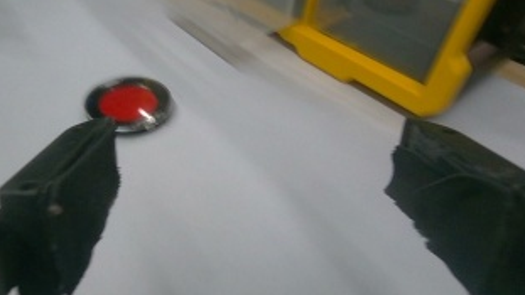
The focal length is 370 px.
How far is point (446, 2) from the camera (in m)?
0.235
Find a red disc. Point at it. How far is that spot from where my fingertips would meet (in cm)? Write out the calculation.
Where the fingertips would meet: at (247, 140), depth ≈ 11.2 cm
Red disc: at (129, 101), depth ≈ 26.3 cm
Forward = object depth - fingertip depth = 26.3 - 11.2 = 15.1 cm
Right of the fingertips ≈ -7.3 cm
Down from the fingertips ≈ -1.9 cm
Total distance = sqrt(forward^2 + right^2 + down^2) = sqrt(15.1^2 + (-7.3)^2 + (-1.9)^2) = 16.9 cm
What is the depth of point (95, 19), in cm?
37.8
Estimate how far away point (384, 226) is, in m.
0.203
